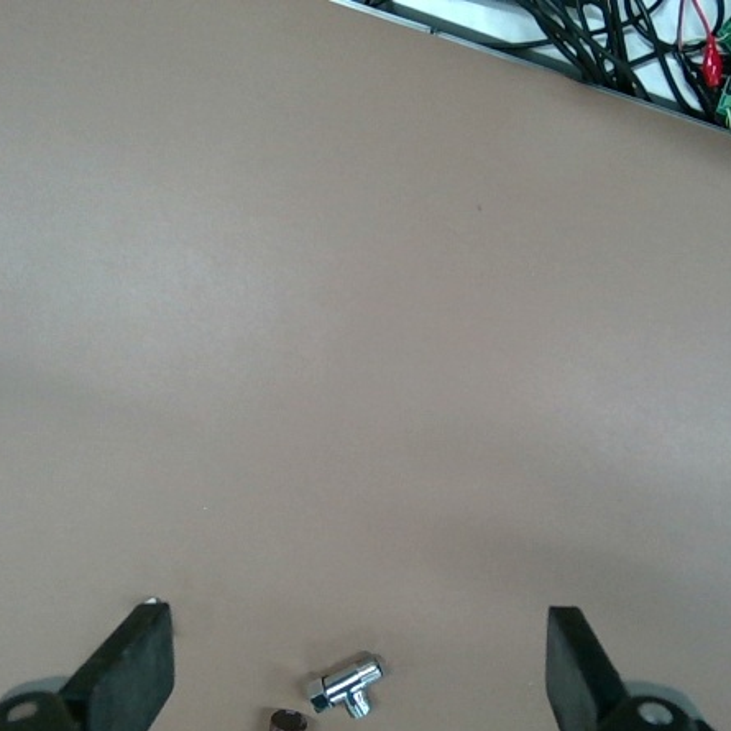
Query: Before approaching the metal fitting at (345, 685), how far must I move horizontally and vertically to be lined up (centimetres)?
Result: Jog 3.2 cm to the left and 18.9 cm down.
Query: In the direction the gripper is pointing, how far off is the metal fitting at (345, 685) (centimetres)?
Result: 31.6 cm or so.
